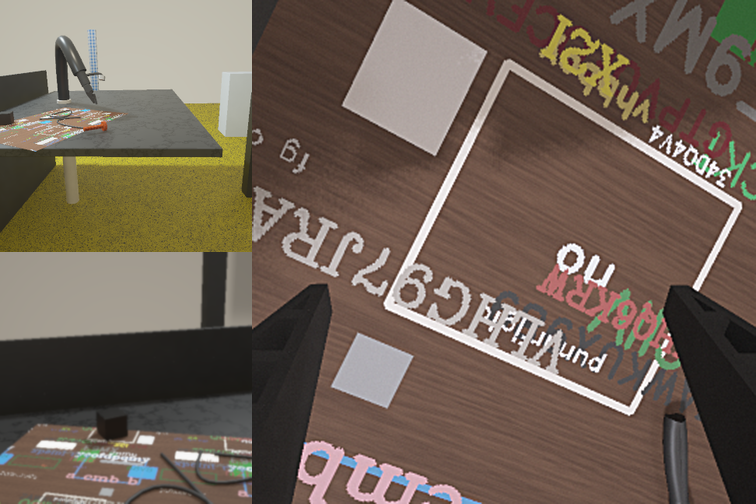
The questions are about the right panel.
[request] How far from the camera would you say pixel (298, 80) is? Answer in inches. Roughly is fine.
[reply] Approximately 6 in.
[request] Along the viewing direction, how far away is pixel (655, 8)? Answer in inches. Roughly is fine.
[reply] Roughly 7 in from the viewpoint.
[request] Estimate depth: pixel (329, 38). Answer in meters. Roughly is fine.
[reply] The depth is 0.15 m.
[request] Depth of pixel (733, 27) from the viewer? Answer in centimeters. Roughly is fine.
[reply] Roughly 19 cm from the viewpoint.
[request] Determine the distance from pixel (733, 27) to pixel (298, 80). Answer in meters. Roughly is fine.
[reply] The distance is about 0.15 m.
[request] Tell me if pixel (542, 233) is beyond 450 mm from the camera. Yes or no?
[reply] no
